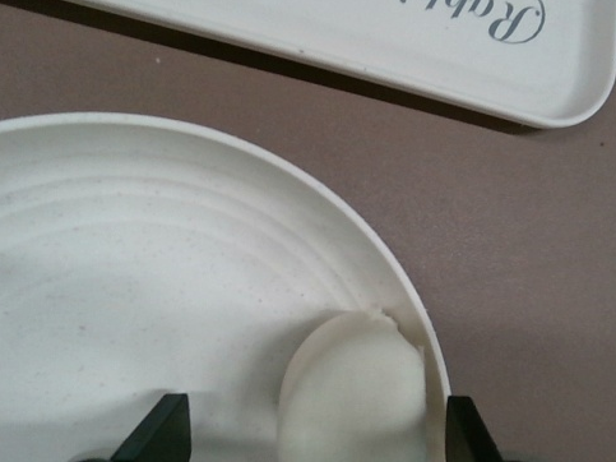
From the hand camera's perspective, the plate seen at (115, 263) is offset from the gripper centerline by 5.7 cm up.
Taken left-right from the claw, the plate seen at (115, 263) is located 6.0 cm left.
